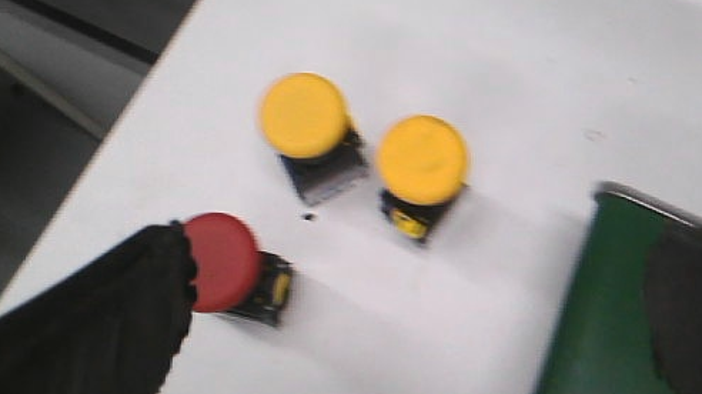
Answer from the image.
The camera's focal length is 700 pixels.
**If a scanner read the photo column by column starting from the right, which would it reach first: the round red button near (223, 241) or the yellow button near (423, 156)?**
the yellow button

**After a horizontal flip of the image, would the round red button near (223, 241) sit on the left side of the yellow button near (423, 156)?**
no

